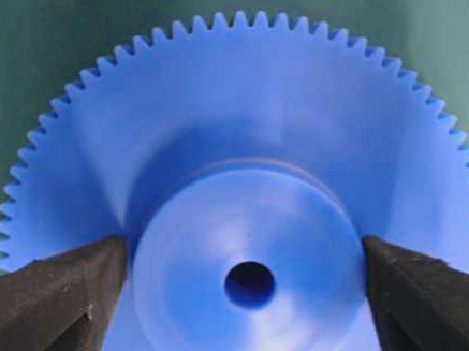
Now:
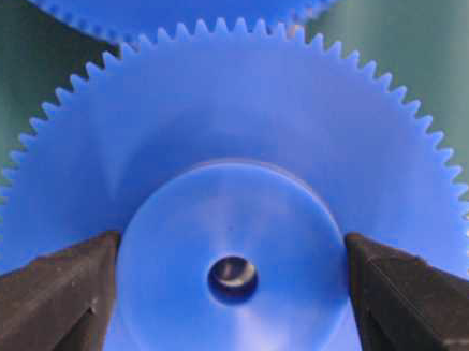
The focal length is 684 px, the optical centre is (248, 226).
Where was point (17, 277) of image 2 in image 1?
on the gripper
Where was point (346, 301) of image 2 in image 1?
moved
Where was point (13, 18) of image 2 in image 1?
out of view
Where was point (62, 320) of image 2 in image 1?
on the gripper
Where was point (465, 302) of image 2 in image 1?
on the gripper
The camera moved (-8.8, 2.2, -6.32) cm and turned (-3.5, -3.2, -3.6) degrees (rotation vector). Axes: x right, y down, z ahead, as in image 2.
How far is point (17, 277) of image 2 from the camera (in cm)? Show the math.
Same point in image 1: it moves with the camera, so can't triangulate
Estimated depth ≈ 12.3 cm
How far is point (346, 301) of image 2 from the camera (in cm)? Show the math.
Same point in image 1: it moved, so can't triangulate
Estimated depth ≈ 15.8 cm
